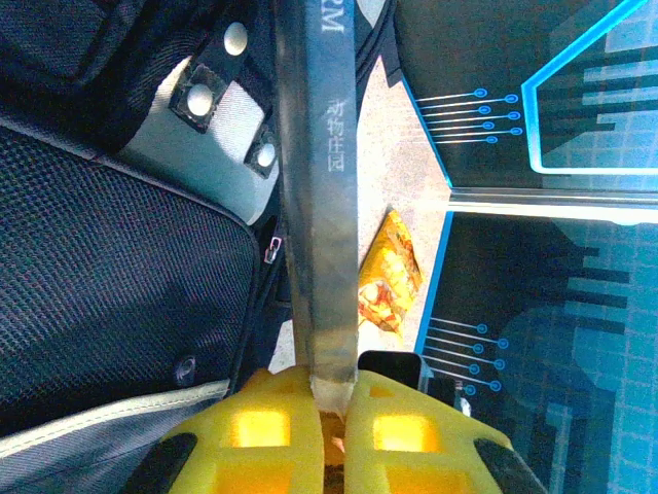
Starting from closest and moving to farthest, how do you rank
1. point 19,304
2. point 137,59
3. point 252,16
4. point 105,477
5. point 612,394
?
point 19,304
point 137,59
point 105,477
point 252,16
point 612,394

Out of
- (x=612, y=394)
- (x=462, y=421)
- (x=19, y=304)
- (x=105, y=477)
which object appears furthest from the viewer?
(x=612, y=394)

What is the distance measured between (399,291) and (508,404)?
1.046 feet

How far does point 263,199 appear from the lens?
0.251 m

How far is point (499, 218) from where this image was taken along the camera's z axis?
78.2 cm

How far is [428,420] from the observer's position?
0.230 ft

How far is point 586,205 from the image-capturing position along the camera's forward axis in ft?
2.290

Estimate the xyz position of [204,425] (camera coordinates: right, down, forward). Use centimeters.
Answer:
(-2.1, 3.0, 6.6)

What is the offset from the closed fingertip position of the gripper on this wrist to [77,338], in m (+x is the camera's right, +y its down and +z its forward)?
(-0.099, 0.002, 0.062)

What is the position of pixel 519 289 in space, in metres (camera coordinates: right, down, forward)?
(0.344, 0.078, 0.718)

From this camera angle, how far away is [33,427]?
0.139 meters

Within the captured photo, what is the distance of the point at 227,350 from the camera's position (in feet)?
0.754

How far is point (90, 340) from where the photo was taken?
0.160 metres

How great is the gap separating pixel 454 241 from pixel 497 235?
0.080 metres

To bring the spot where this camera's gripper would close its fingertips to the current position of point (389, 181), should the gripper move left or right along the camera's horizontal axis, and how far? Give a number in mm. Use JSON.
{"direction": "right", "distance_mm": 80}

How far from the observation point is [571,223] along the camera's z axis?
717 mm

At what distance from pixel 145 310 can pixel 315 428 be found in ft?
0.455

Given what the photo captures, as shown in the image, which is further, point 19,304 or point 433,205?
point 433,205

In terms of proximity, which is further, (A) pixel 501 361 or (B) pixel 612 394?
(A) pixel 501 361

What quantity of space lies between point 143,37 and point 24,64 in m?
0.043

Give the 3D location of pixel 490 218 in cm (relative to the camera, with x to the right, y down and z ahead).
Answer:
(32.1, -5.5, 79.0)

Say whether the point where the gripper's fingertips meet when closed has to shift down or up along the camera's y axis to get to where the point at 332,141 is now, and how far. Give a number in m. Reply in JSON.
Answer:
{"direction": "up", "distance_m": 0.052}

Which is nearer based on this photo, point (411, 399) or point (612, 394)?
point (411, 399)

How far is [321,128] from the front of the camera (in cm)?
6.5

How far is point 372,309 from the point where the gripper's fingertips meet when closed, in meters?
0.403

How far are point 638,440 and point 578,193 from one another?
0.395 metres

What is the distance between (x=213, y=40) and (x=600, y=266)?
2.363ft
